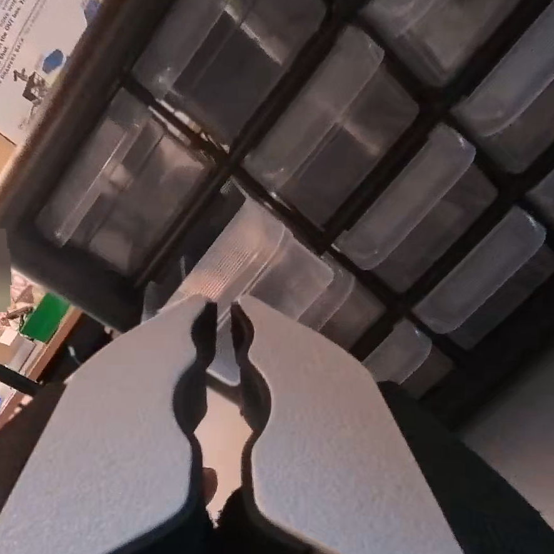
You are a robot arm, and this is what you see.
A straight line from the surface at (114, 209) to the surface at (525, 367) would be seven inches long.
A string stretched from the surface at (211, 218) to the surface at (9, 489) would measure five inches.
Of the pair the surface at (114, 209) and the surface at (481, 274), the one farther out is the surface at (481, 274).
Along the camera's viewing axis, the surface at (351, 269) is eight inches out.
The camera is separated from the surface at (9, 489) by three inches.
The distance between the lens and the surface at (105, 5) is six inches.
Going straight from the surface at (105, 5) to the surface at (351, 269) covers five inches.
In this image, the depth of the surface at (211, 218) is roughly seven inches.
